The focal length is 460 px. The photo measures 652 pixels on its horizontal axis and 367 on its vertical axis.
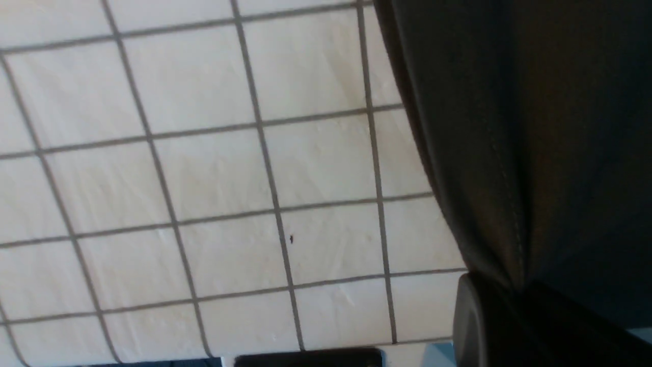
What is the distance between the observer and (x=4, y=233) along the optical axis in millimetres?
220

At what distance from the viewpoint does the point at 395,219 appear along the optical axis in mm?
223

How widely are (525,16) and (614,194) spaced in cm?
8.4

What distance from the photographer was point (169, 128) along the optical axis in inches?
8.07

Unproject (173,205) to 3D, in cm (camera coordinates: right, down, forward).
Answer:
(-7.3, 0.8, 21.8)

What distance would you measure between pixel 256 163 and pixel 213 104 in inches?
1.27

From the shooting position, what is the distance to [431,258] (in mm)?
230

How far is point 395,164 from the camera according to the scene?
0.214 meters

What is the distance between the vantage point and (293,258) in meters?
0.229

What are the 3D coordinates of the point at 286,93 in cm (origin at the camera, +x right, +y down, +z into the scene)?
(-1.8, -4.2, 20.1)

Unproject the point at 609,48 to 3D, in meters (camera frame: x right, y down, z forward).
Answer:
(0.114, -0.057, 0.187)

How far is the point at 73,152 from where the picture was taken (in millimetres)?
208

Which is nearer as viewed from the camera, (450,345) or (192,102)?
(192,102)

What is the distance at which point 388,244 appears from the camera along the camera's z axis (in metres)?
0.227

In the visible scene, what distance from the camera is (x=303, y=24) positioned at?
190 mm

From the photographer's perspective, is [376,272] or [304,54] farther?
[376,272]

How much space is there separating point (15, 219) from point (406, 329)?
0.655 feet

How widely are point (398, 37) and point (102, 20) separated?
0.121 metres

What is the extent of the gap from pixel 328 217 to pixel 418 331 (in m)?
0.080

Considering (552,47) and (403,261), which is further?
(403,261)

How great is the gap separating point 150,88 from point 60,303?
4.81 inches
